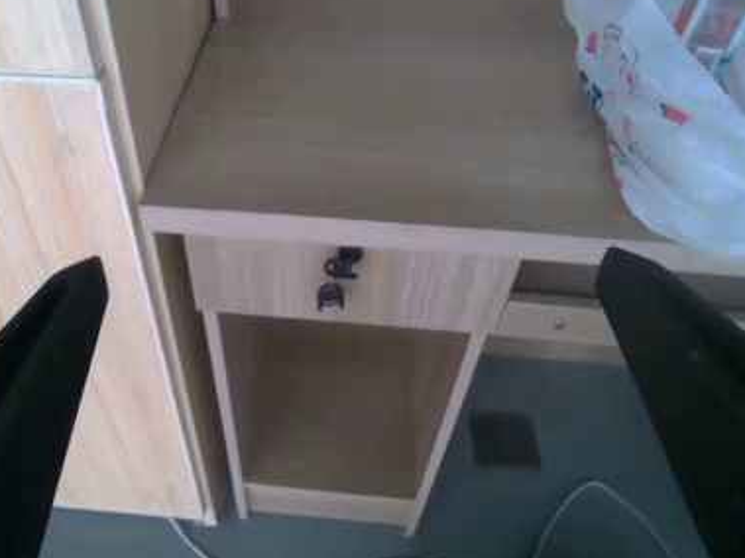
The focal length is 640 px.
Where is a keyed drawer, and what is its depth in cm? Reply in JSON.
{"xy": [417, 289], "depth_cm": 56.6}
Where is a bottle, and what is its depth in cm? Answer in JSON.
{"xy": [732, 4], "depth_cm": 51.8}
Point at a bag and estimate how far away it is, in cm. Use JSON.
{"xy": [736, 164], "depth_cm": 42.9}
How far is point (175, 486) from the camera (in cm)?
91.6
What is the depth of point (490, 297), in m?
0.57
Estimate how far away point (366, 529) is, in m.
1.04
